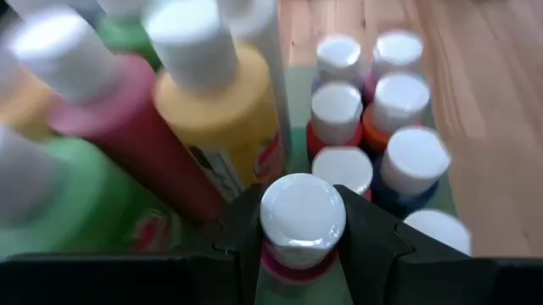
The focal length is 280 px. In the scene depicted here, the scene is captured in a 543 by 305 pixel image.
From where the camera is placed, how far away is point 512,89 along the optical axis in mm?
252

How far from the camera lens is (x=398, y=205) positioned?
14.0 cm

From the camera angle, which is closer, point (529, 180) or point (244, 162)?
point (244, 162)

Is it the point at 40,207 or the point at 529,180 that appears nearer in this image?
the point at 40,207

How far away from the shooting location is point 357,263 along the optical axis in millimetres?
81

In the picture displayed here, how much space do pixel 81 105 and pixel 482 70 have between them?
33.0 cm

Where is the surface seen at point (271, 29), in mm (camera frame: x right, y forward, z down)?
(-1, 134, -62)

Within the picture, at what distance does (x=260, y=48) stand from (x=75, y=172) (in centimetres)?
9.0

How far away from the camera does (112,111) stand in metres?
0.110

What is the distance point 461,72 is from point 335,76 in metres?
0.193

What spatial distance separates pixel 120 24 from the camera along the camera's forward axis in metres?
0.130

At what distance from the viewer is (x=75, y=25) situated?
0.322 feet

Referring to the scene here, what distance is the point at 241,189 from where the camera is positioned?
0.480ft

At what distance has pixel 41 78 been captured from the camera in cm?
9.7

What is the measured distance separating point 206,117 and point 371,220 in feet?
0.224

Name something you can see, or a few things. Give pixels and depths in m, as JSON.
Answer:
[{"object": "white-capped red paint bottle", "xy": [303, 222], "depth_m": 0.085}]

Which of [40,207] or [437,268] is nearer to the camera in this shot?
[437,268]

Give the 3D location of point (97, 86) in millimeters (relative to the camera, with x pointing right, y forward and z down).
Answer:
(-69, 107, -27)
